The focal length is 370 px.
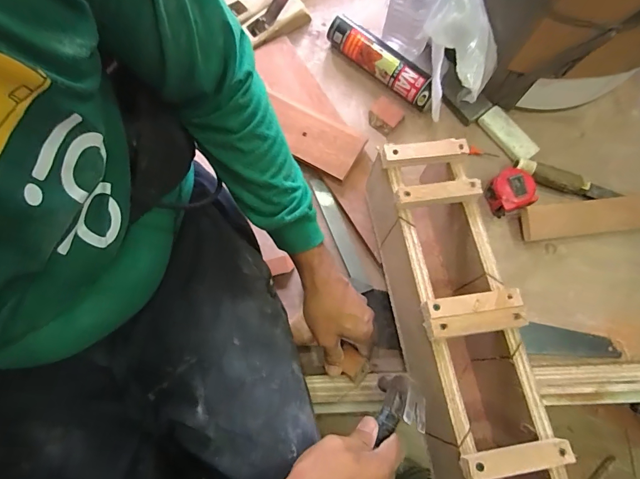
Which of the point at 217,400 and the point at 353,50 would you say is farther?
the point at 353,50

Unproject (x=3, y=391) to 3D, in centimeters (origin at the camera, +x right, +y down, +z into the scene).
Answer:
(-31.9, 15.3, 34.1)

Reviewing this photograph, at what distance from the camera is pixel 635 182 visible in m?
0.63

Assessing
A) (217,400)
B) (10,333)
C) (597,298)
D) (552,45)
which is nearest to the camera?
(10,333)

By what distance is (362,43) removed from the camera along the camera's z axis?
637 millimetres

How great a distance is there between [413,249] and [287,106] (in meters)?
0.33

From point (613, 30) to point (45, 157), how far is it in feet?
1.99

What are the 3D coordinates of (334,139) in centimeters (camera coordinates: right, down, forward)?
(1.9, -15.5, 60.4)

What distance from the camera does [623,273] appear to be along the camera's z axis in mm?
602

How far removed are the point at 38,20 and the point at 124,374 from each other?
13.41 inches

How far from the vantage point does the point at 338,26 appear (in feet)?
2.12

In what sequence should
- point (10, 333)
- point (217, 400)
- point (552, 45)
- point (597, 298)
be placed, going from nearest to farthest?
point (10, 333), point (217, 400), point (552, 45), point (597, 298)

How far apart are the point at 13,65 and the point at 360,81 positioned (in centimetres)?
57.1

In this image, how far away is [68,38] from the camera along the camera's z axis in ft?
0.66

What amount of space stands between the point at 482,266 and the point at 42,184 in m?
0.43

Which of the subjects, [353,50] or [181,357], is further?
[353,50]

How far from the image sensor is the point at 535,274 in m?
0.60

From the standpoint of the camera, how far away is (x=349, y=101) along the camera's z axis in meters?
0.66

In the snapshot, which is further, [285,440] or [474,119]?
[474,119]

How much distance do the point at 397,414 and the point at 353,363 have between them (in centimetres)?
10.5

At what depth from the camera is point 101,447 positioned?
1.143 ft

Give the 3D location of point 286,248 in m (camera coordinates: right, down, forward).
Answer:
(-0.040, 0.011, 0.431)

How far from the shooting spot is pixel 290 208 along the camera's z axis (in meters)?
0.41
